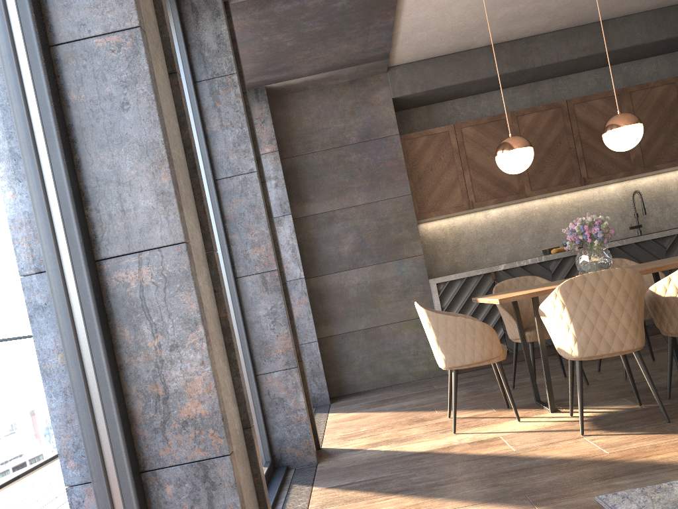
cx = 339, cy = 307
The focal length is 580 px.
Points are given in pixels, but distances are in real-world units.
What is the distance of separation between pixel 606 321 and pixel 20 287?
105 inches

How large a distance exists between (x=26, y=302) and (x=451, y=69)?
17.2 ft

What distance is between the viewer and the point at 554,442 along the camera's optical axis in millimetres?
3049

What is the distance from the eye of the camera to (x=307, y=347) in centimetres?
545

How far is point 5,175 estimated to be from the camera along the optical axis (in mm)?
1334

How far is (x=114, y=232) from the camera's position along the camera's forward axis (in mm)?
1616

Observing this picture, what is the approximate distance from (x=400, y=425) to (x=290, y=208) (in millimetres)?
2617

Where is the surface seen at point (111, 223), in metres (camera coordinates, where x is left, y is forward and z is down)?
(0.63, 1.62, -0.23)

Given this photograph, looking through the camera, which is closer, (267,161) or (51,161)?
(51,161)

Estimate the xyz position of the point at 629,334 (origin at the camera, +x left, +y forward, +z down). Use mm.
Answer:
(-1482, 2977, 133)

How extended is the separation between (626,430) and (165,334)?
2461 mm

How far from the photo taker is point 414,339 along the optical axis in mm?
5750

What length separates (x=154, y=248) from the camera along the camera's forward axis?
1.62 metres

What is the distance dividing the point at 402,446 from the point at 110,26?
273cm

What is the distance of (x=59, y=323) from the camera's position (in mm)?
1443

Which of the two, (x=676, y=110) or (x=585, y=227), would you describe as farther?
(x=676, y=110)

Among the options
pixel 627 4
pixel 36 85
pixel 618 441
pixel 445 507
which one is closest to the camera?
pixel 36 85

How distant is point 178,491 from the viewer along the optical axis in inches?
64.2

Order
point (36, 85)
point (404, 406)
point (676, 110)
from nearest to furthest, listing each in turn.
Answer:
point (36, 85) < point (404, 406) < point (676, 110)

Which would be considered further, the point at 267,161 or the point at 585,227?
the point at 267,161

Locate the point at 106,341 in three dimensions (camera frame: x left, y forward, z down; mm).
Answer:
(630, 1588, 91)

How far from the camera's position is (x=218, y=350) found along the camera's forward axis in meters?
1.85

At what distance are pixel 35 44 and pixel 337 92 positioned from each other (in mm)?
4459
